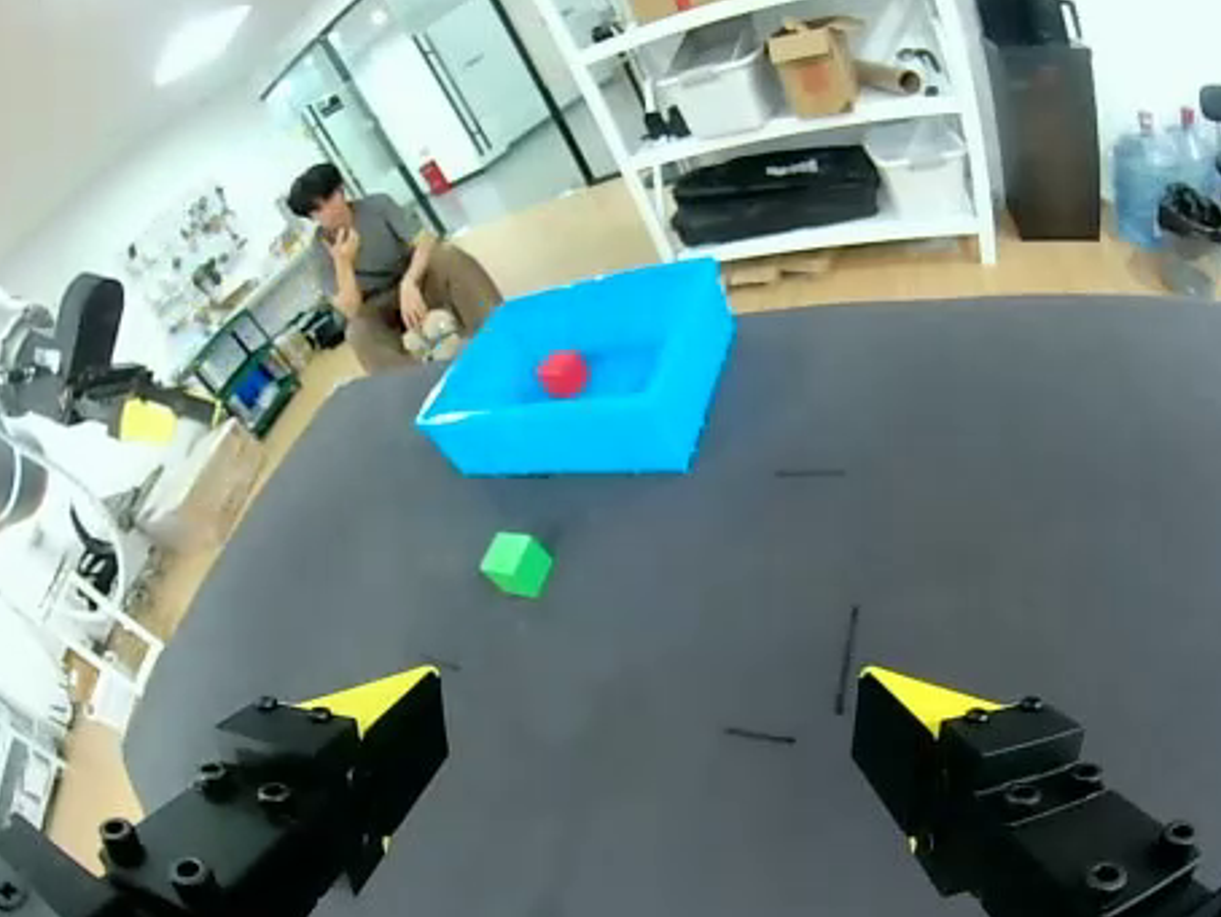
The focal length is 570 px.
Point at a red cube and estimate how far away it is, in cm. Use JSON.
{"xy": [566, 372], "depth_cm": 47.4}
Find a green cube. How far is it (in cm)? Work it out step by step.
Position in the image: (517, 560)
Opposite edges: (488, 549), (548, 579)
Apparent size = √((548 - 488)² + (579 - 549)²) = 67 px
Actual size ≈ 4.4 cm
Depth = focal length × actual size / apparent size = 570 × 4.4 / 67 = 37.4 cm
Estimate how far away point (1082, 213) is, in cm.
134.7
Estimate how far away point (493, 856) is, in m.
0.250
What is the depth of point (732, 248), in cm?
182.9
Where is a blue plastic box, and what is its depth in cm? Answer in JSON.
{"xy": [636, 318], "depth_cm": 48.6}
